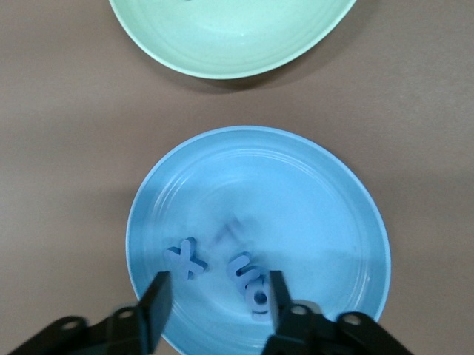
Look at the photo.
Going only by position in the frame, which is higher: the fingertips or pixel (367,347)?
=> the fingertips
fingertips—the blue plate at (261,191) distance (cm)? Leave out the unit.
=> 8.6
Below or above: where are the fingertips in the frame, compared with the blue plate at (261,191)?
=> below
